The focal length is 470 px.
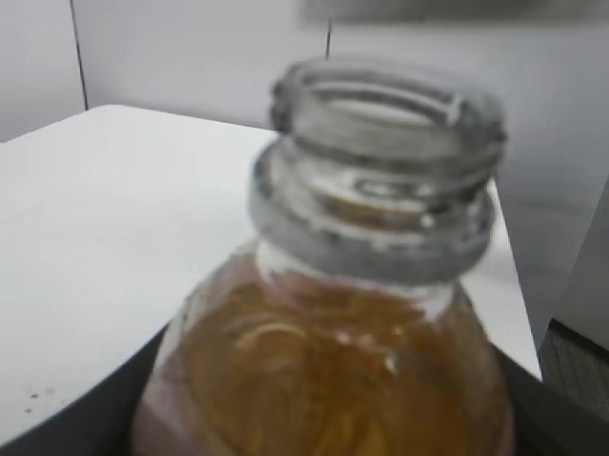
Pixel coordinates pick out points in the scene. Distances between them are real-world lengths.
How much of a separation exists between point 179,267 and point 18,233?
15.7 centimetres

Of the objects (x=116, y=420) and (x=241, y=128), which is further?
(x=241, y=128)

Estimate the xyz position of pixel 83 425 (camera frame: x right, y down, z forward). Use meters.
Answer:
(-0.032, 0.031, 0.068)

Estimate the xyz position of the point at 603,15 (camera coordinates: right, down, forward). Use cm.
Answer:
(34.6, -22.8, 54.5)

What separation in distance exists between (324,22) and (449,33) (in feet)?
0.537

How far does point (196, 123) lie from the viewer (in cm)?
74.7

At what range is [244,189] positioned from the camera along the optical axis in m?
0.544

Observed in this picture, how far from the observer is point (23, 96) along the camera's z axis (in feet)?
2.311

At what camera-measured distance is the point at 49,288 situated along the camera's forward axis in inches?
14.24

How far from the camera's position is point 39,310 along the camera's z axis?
1.112ft

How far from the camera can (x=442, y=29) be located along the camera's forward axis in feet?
1.957

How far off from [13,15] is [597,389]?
4.270 feet

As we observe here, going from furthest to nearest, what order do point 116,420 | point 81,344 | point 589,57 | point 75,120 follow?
point 75,120 > point 589,57 > point 81,344 > point 116,420

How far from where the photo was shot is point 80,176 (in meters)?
0.542

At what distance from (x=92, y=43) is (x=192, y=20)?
7.37 inches

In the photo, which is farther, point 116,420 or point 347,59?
point 347,59

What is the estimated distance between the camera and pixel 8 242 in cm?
41.3

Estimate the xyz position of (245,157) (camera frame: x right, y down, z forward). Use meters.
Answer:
(-0.081, -0.075, 0.633)

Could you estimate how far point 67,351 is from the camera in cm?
30.6

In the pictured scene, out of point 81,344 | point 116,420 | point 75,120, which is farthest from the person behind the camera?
point 75,120

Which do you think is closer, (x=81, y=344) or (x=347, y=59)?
(x=81, y=344)

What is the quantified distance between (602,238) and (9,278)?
3.252 ft

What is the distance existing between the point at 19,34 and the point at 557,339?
128.8 centimetres
